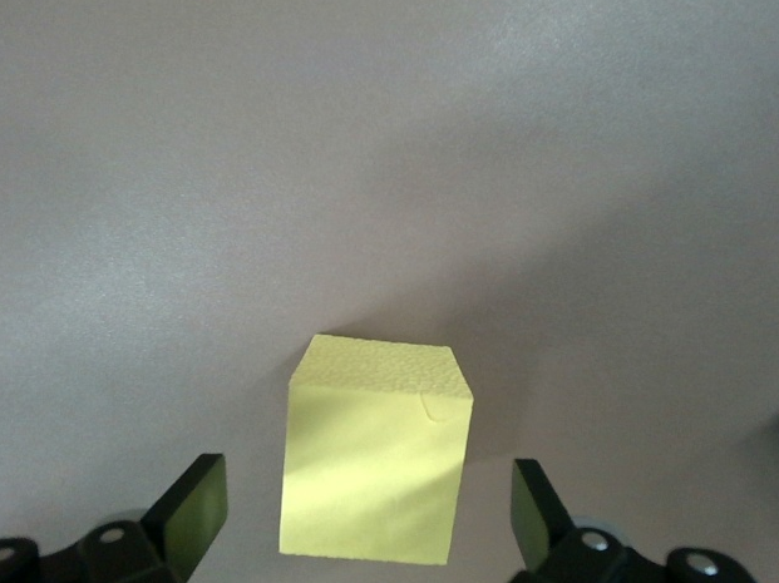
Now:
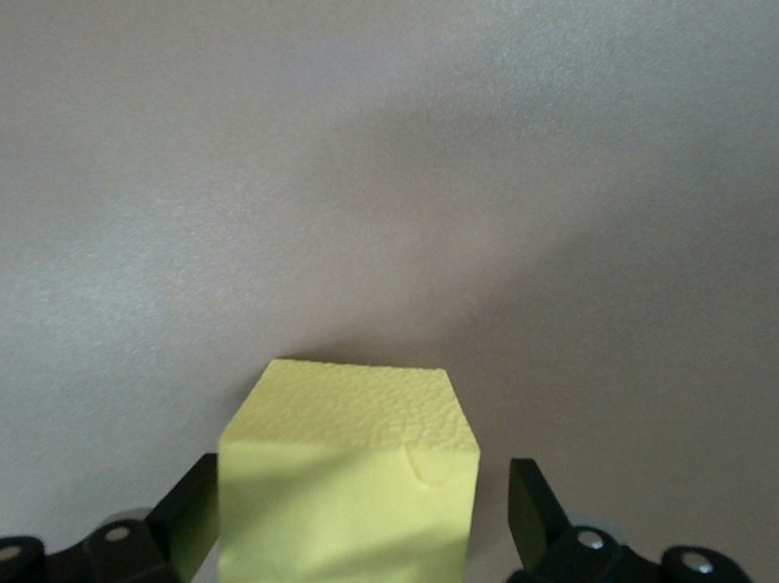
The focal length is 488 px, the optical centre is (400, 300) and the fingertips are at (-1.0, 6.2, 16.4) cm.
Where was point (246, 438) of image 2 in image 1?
[308, 383]
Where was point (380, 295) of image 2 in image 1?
[400, 287]
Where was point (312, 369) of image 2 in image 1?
[347, 342]
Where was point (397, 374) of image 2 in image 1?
[412, 348]
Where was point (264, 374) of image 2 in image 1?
[310, 344]
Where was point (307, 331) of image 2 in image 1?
[342, 314]
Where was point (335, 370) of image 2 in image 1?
[364, 344]
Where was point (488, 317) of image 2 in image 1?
[487, 306]
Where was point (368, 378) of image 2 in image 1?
[390, 350]
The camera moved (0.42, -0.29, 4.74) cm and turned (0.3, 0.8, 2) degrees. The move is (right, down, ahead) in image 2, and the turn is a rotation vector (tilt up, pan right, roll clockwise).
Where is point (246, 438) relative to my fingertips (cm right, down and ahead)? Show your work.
In image 1: (308, 383)
Lens distortion: small
With the camera's turn undone = (308, 383) rotated by (-0.3, -0.8, -2) degrees = (304, 389)
Disparity in x = 304 - 246 = 58 px
Pixels from centre = 304 - 400 = -96 px
Depth = (focal length · move right - pixels from centre · move ahead) / disparity = (488 · 0.42 - (-96) · 4.74) / 58 = (204.96 - (-455.04)) / 58 = 660 / 58 = 11.4 cm
Right of the camera = (x - centre x) · depth / focal length = (246 - 400) · 11.4 / 488 = -3.6 cm
Down from the camera = (y - centre y) · depth / focal length = (438 - 300) · 11.4 / 488 = 3.2 cm
Offset = (right, down, depth) - fingertips = (-3.6, 3.2, 11.4) - (-1.0, 6.2, 16.4) = (-2.6, -3.0, -5.0) cm
Would closing now pinch that exact spot? no
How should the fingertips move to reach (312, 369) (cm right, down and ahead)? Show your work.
In image 1: (347, 342)
Lens distortion: small
With the camera's turn undone = (347, 342) rotated by (-0.3, -0.8, -2) degrees = (342, 347)
Disparity in x = 342 - 312 = 30 px
Pixels from centre = 342 - 400 = -58 px
Depth = (focal length · move right - pixels from centre · move ahead) / disparity = (488 · 0.42 - (-58) · 4.74) / 30 = (204.96 - (-274.92)) / 30 = 479.88 / 30 = 16.0 cm
Right of the camera = (x - centre x) · depth / focal length = (312 - 400) · 16.0 / 488 = -2.9 cm
Down from the camera = (y - centre y) · depth / focal length = (369 - 300) · 16.0 / 488 = 2.3 cm
Offset = (right, down, depth) - fingertips = (-2.9, 2.3, 16.0) - (-1.0, 6.2, 16.4) = (-1.9, -3.9, -0.4) cm
Would closing now pinch that exact spot? no
